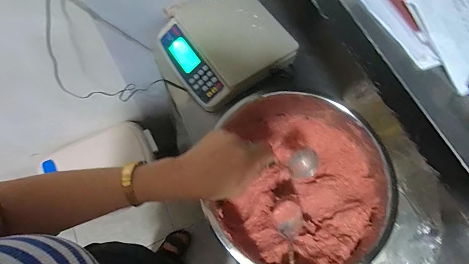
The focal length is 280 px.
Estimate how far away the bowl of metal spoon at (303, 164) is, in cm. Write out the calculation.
Opposite edges: (287, 163), (319, 162)
Real span parallel to the image plane ≈ 4.3 cm
Span in the image = √((319 - 287)² + (163 - 162)²) = 32 px
Distance from the camera = focal length × real span / span in the image = 280 × 4.3 / 32 = 37.6 cm
